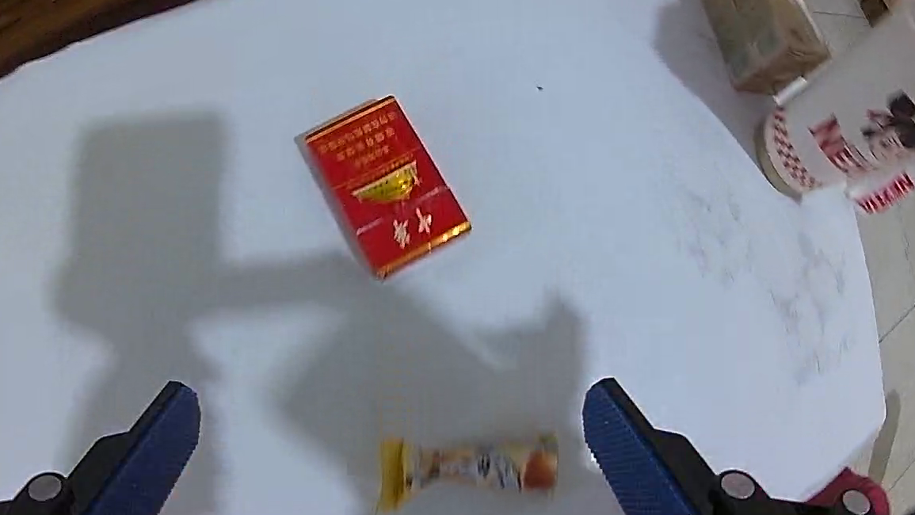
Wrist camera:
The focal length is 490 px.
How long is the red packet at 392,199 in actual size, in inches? 3.5 in
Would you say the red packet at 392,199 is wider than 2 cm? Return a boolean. true
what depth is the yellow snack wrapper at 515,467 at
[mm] 218 mm
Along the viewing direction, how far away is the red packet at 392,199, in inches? 9.9 in
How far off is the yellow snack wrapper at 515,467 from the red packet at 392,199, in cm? 15.1 cm
